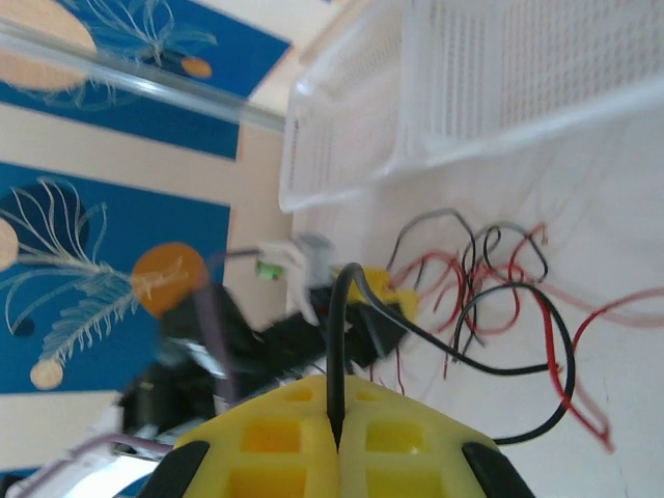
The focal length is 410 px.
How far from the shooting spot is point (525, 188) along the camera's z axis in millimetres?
442

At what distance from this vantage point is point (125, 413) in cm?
36.4

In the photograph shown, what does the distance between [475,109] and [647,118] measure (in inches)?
6.88

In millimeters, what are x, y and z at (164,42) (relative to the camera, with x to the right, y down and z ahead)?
(-316, -395, 770)

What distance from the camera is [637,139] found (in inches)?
13.93

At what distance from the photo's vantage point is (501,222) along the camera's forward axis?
0.463 m

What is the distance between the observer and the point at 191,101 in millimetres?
918

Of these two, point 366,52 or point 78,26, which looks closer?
point 366,52

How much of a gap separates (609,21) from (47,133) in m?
0.903

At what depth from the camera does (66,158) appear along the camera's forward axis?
2.601ft

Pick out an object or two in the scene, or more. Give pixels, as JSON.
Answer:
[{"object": "black cable", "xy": [334, 342]}]

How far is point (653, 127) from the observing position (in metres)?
0.345

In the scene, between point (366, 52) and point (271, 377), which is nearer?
point (271, 377)

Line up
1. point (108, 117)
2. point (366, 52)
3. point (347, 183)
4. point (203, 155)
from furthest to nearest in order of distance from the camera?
point (203, 155) → point (108, 117) → point (366, 52) → point (347, 183)

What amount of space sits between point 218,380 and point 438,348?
0.291 metres

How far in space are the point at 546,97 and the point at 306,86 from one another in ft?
1.506

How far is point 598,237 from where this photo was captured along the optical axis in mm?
372

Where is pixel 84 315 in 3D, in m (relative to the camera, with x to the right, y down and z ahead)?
(-0.472, 0.129, 0.778)
